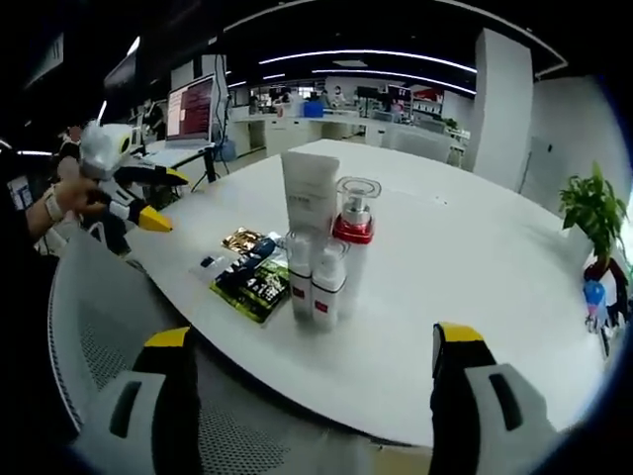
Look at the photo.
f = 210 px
In this photo, of the worktop located at (465, 297) and the point at (417, 221), the one closer to the camera is the worktop located at (465, 297).
Looking through the camera, the point at (340, 328) is about 24 centimetres away.
The distance from the camera to the point at (355, 65) is 403 centimetres.
The depth of the point at (276, 126) exceeds that of the point at (192, 304) by 253 centimetres.
The distance from the camera to the point at (303, 225) is 21 centimetres.
The distance from the camera to the point at (248, 189) is 56 centimetres.
The direct distance between the worktop located at (465, 297) and the point at (276, 126) works out to 319 centimetres.
